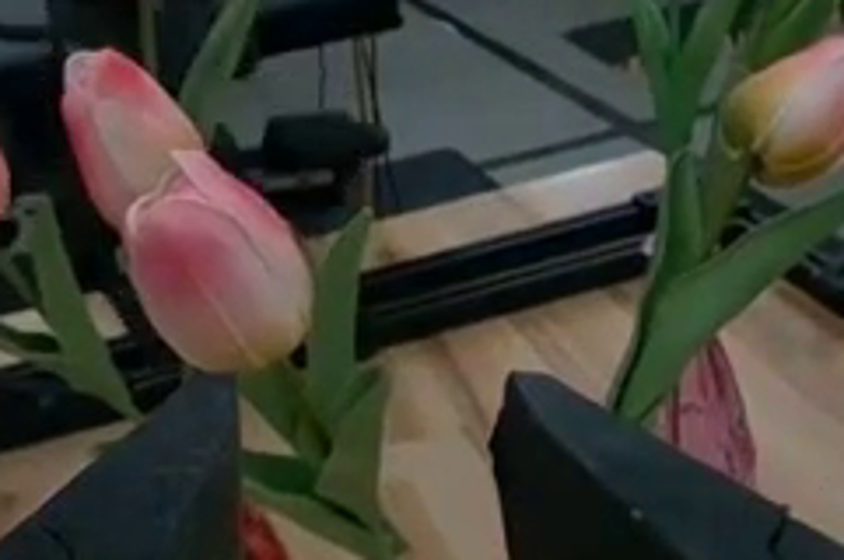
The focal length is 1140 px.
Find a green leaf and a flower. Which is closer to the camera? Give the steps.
Green leaf: at (702, 302), depth ≈ 31.0 cm
Flower: at (218, 267), depth ≈ 20.8 cm
Comparison: 20.8 < 31.0
Answer: flower
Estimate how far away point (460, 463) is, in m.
0.622
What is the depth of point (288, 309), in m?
0.217
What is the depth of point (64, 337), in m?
0.370
